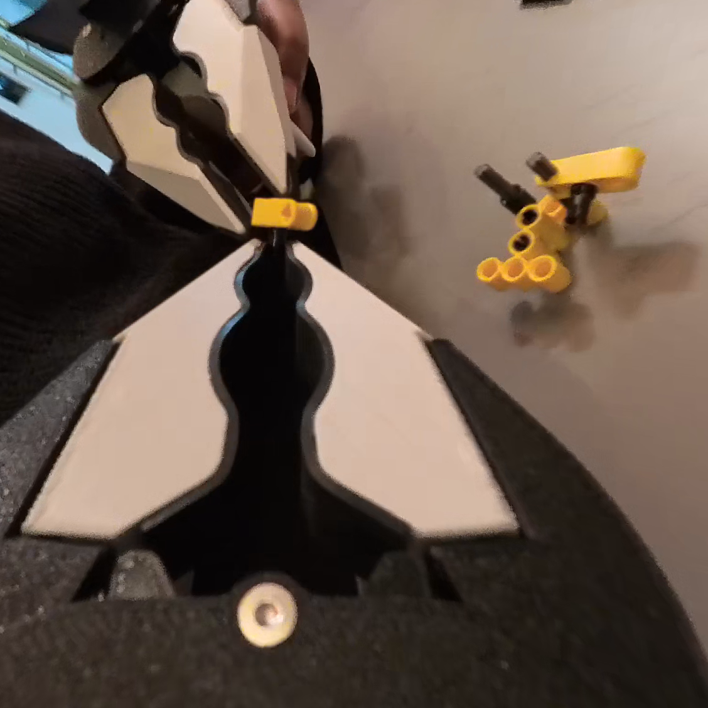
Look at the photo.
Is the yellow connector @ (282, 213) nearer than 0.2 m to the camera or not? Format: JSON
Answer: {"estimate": true}
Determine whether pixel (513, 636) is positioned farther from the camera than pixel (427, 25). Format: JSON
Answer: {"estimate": false}
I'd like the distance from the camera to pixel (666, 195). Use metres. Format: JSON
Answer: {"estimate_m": 0.139}
